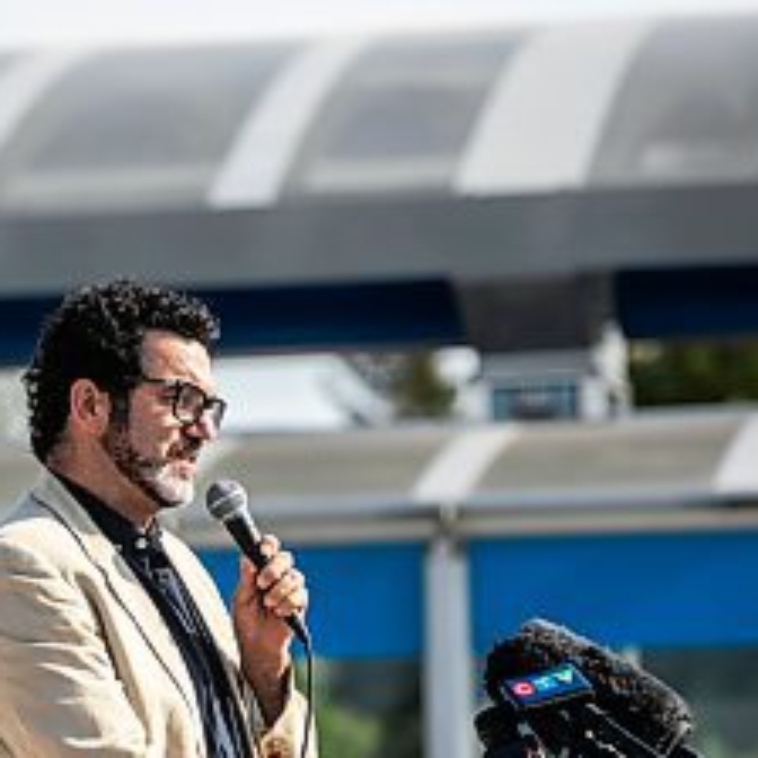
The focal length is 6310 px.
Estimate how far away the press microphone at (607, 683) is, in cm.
895.7
